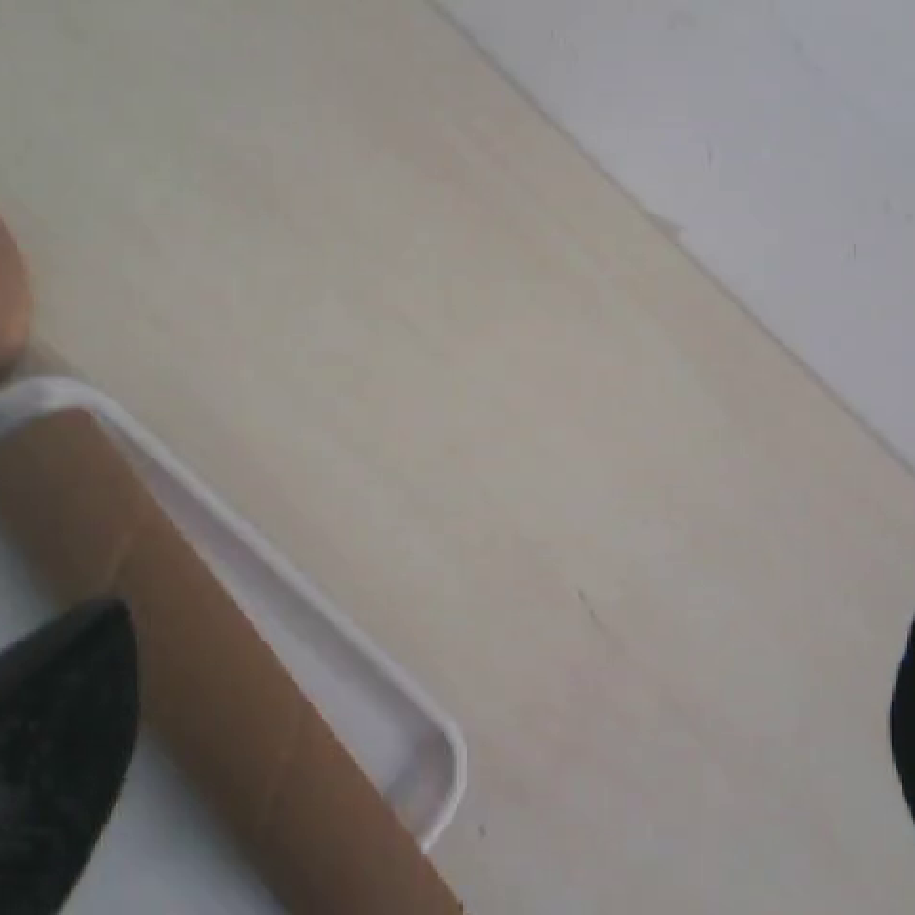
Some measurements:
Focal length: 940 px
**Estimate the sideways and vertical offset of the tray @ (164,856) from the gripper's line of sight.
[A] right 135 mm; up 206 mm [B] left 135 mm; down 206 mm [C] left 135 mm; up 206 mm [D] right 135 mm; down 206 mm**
[B]

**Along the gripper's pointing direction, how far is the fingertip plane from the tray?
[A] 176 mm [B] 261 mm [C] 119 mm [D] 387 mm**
[A]

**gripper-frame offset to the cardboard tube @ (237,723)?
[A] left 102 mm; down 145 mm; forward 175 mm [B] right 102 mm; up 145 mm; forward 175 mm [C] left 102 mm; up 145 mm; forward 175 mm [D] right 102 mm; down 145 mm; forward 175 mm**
[A]

